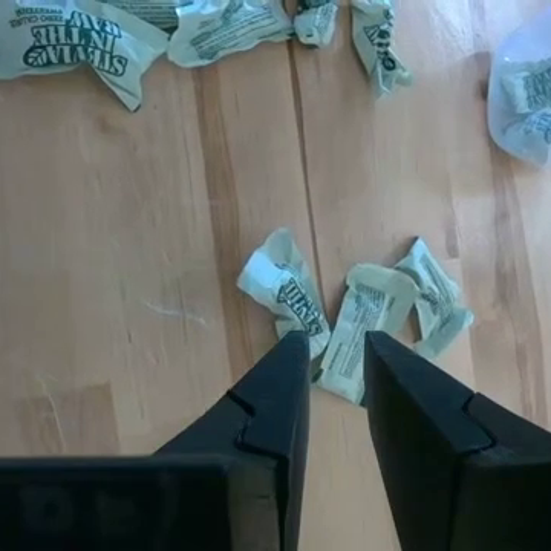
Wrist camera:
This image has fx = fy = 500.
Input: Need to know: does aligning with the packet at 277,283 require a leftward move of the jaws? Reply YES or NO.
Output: YES
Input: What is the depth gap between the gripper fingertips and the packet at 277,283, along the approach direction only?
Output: around 0.078 m
